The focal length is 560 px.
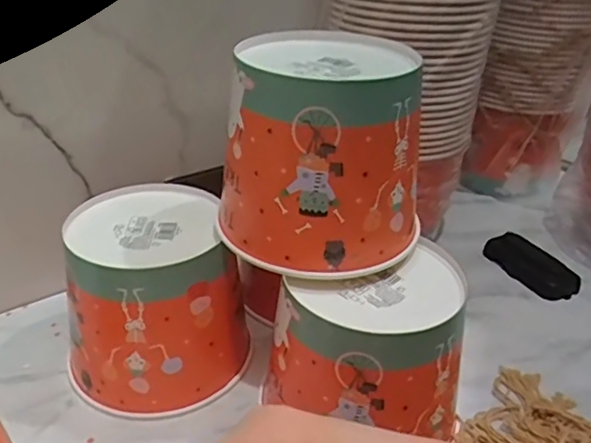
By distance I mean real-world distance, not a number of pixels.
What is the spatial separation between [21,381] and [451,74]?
48.0 centimetres

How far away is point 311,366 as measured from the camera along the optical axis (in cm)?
37.8

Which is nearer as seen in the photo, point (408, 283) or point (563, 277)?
point (408, 283)

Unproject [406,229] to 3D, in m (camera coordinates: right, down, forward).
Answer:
(0.082, 0.006, 0.418)

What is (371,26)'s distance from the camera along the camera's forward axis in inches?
20.86

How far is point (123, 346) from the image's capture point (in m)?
0.424

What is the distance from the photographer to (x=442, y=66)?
53.7cm

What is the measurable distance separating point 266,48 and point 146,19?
0.173 metres

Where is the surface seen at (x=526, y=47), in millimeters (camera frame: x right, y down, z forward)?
(279, -211, 682)

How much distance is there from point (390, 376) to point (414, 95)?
0.184 m

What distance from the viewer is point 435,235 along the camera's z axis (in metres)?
0.685

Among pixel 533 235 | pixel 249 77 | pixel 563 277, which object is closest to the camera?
pixel 249 77

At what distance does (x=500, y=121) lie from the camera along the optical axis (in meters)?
0.729

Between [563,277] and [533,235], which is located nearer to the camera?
[563,277]

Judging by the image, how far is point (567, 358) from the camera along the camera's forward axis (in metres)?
0.524

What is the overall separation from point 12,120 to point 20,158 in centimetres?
3.6

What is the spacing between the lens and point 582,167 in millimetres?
664

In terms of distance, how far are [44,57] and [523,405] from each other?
0.499 m

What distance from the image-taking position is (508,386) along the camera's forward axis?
49.0cm

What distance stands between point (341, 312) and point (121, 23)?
332 millimetres

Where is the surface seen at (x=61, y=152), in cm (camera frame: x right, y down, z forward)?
(-21.6, -6.4, 52.0)

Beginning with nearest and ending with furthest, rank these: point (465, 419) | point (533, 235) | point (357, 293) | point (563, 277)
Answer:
point (357, 293) < point (465, 419) < point (563, 277) < point (533, 235)

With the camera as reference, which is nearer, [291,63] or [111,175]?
[291,63]
